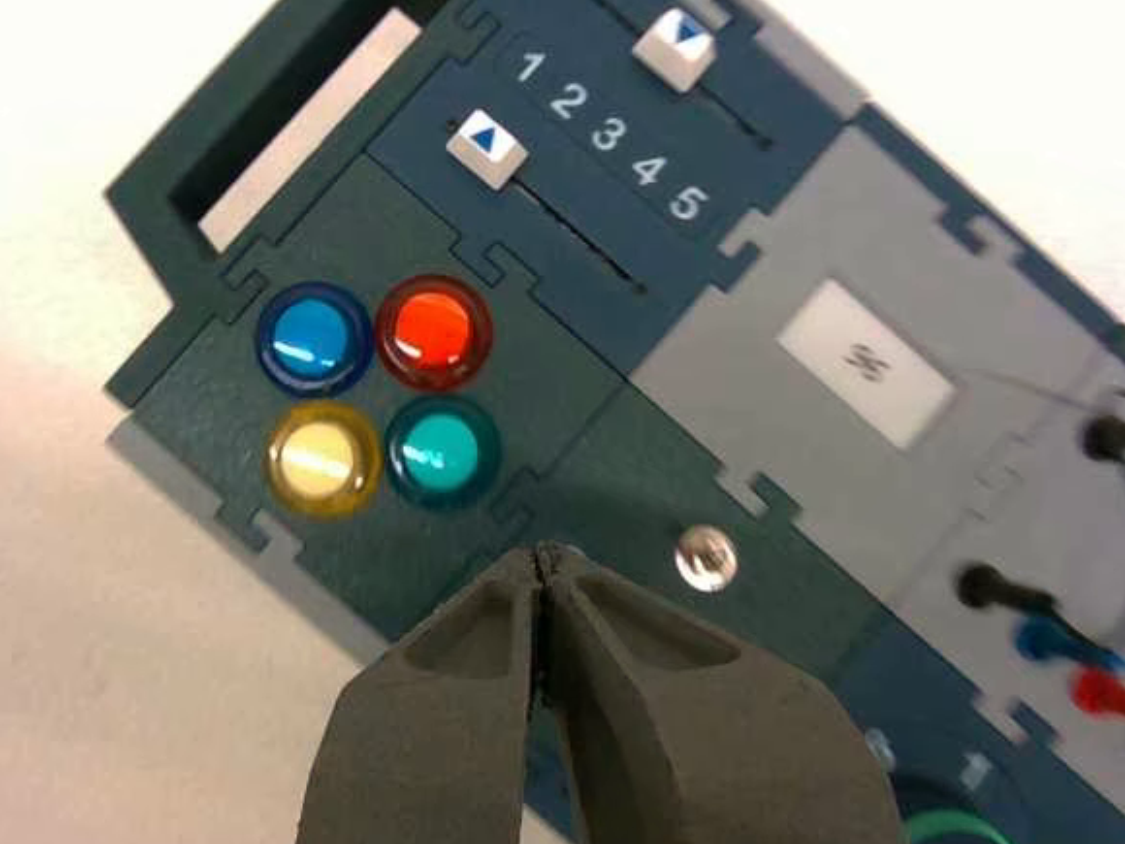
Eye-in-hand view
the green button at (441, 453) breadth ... 0.032 m
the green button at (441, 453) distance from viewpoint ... 0.225 m
